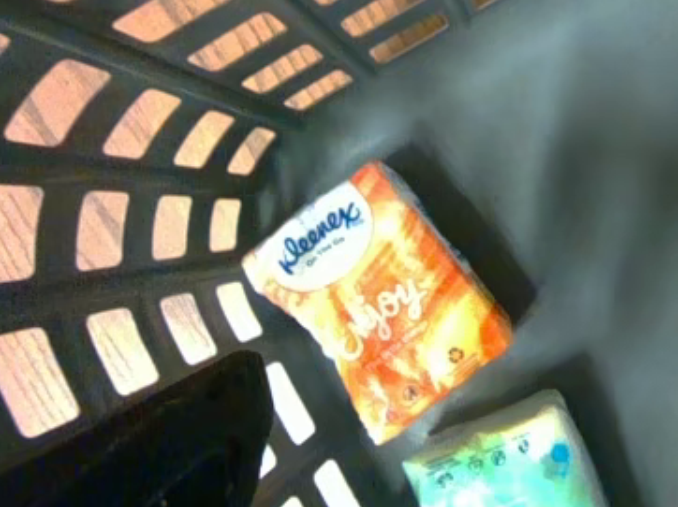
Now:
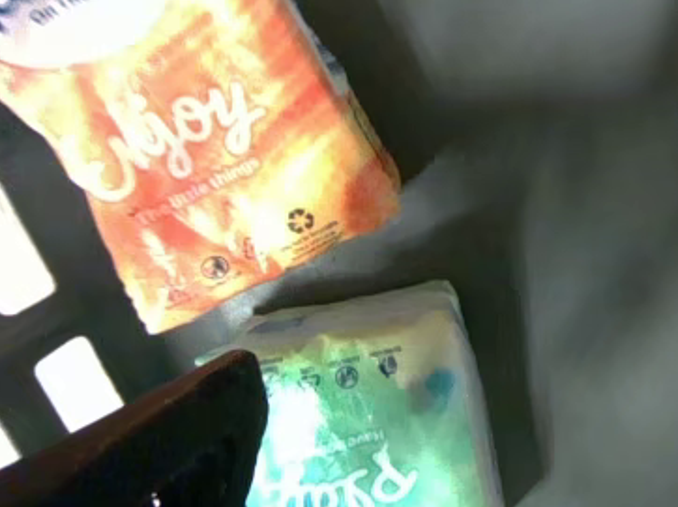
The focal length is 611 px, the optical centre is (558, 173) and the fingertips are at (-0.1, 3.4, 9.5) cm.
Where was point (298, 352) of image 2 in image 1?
[465, 446]
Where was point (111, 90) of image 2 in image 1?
[346, 295]
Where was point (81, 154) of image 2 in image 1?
[335, 335]
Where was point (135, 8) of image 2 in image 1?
[354, 247]
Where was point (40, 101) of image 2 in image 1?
[311, 309]
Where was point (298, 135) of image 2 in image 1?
[447, 302]
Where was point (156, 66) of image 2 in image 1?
[366, 277]
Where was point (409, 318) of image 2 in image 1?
[532, 412]
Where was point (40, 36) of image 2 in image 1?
[310, 273]
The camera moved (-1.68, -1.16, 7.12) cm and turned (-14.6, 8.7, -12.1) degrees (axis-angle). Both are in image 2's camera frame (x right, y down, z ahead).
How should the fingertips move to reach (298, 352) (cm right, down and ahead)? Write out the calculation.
Same point in image 1: (465, 446)
Lens distortion: small
With the camera's turn undone = (465, 446) rotated by (14.6, -8.7, 12.1) degrees = (339, 249)
Parallax in y = 249 − 352 = -103 px
Pixels from centre = 249 − 173 = 76 px
Depth = (focal length × move down − pixels from centre × move ahead) / parallax = (611 × (-1.16) − 76 × 7.12) / (-103) = (-708.76 − 541.12) / (-103) = -1249.88 / (-103) = 12.1 cm
Right of the camera = (x − centre x) × depth / focal length = (298 − 558) × 12.1 / 611 = -5.1 cm
Down from the camera = (y − centre y) × depth / focal length = (352 − 173) × 12.1 / 611 = 3.5 cm
Offset = (right, down, depth) − fingertips = (-5.1, 3.5, 12.1) − (-0.1, 3.4, 9.5) = (-5.0, 0.1, 2.6) cm
Between the fingers? no
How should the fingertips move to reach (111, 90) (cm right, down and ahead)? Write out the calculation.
Same point in image 1: (346, 295)
Lens distortion: small
With the camera's turn undone = (346, 295) rotated by (14.6, -8.7, 12.1) degrees = (232, 81)
Parallax in x = 232 − 111 = 121 px
Pixels from centre = 232 − 558 = -326 px
Depth = (focal length × move right − pixels from centre × move ahead) / parallax = (611 × (-1.68) − (-326) × 7.12) / 121 = (-1026.48 − (-2321.12)) / 121 = 1294.64 / 121 = 10.7 cm
Right of the camera = (x − centre x) × depth / focal length = (111 − 558) × 10.7 / 611 = -7.8 cm
Down from the camera = (y − centre y) × depth / focal length = (90 − 173) × 10.7 / 611 = -1.5 cm
Offset = (right, down, depth) − fingertips = (-7.8, -1.5, 10.7) − (-0.1, 3.4, 9.5) = (-7.7, -4.9, 1.2) cm
Between the fingers? no
